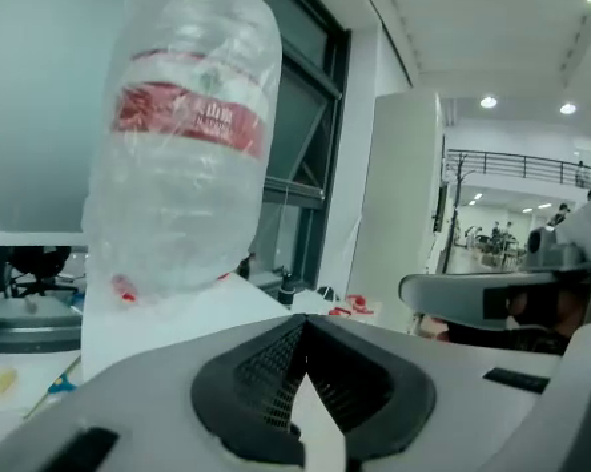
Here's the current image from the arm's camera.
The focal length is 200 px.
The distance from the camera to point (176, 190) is 19.0 cm.
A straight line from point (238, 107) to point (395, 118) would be 126.6 cm long.
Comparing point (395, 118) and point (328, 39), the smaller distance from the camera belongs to point (395, 118).
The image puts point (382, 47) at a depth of 111.2 cm.
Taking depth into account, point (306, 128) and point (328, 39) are 89.7 cm apart.
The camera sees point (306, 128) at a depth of 137.4 cm.
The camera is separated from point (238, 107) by 20.9 cm.
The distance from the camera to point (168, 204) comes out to 18.9 cm.
